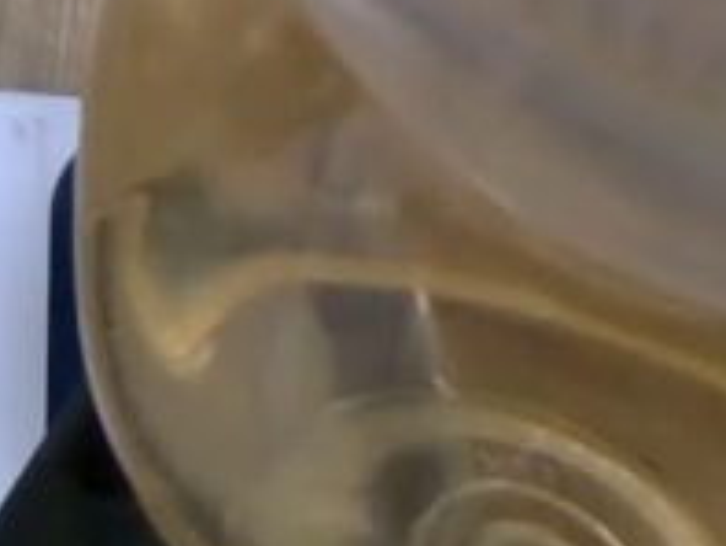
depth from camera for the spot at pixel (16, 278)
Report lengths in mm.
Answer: 142 mm.
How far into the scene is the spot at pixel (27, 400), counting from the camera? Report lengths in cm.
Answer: 14.2 cm.
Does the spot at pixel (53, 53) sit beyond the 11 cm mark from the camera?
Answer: Yes.
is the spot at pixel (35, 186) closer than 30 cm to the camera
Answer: Yes.
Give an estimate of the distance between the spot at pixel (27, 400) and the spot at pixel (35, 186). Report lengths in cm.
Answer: 2.4 cm.
